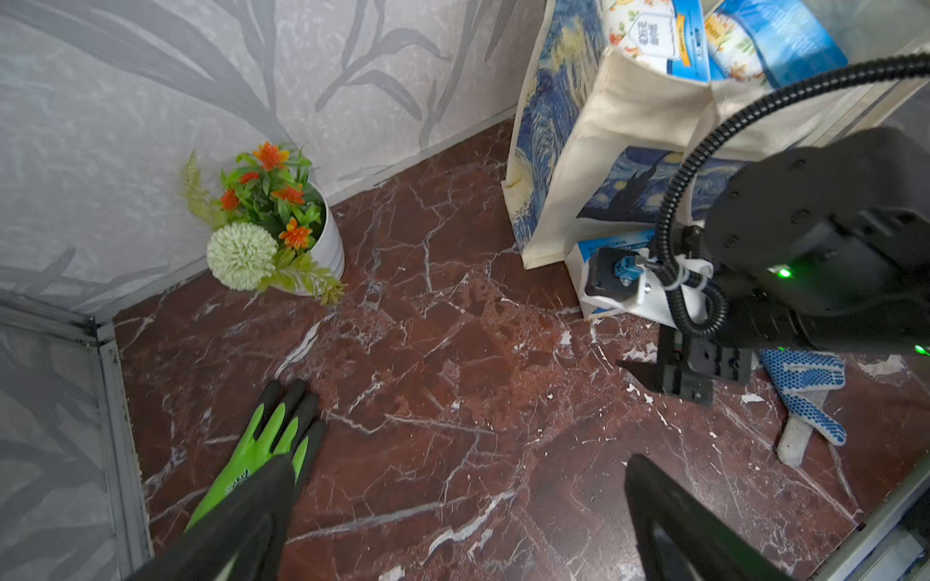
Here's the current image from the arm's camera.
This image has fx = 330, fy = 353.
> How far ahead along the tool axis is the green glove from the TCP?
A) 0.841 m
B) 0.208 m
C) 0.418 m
B
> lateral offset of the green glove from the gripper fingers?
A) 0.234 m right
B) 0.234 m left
B
